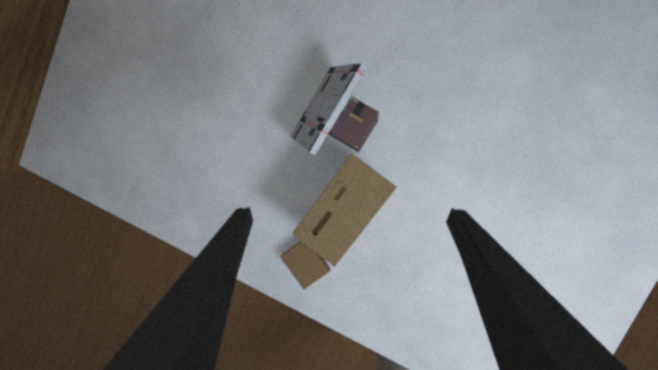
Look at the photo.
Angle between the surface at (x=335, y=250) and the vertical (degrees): 90
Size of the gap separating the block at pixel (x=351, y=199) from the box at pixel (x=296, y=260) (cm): 1.6
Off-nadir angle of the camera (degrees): 9
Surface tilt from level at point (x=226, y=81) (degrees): 0
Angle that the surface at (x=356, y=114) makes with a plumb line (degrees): 90
